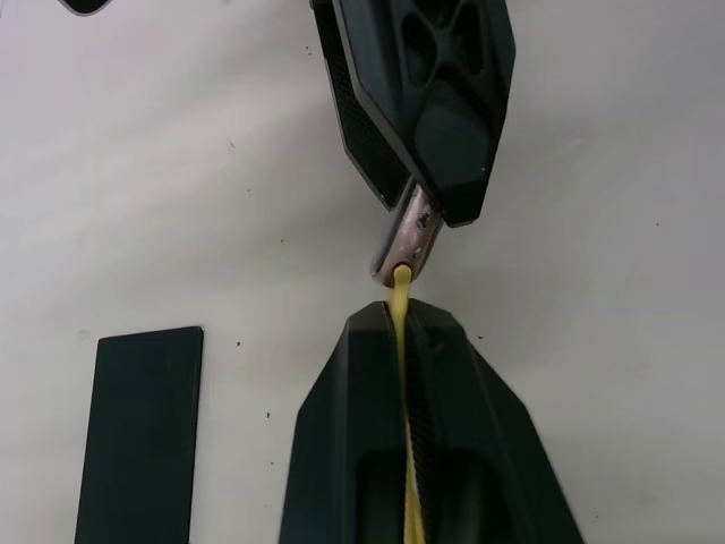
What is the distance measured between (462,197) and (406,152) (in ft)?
0.04

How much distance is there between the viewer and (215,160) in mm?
199

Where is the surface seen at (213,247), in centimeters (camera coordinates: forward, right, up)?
(18.5, -6.0, 1.0)

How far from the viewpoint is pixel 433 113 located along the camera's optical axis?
74 millimetres

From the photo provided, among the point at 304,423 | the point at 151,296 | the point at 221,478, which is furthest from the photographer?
the point at 151,296

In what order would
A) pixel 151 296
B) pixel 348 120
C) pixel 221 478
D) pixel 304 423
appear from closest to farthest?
1. pixel 304 423
2. pixel 348 120
3. pixel 221 478
4. pixel 151 296

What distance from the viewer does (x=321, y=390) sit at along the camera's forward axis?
0.07 meters

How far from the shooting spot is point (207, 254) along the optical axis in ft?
0.61

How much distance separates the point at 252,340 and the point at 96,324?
8.9cm

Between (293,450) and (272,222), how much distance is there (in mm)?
122

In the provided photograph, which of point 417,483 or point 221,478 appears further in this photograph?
point 221,478

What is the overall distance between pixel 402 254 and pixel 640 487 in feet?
0.27

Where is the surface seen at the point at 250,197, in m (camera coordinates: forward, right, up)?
(0.183, -0.044, 0.031)

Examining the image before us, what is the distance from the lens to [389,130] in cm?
7.5

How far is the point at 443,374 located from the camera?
70 mm

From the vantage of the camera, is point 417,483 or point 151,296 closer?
point 417,483

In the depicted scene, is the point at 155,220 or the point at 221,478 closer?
the point at 221,478

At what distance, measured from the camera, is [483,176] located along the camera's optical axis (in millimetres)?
78

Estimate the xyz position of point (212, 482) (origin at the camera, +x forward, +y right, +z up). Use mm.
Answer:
(154, -51, -74)

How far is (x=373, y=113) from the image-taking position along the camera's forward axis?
76 mm

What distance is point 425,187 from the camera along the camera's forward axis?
3.16 inches

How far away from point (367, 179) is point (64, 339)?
0.594ft
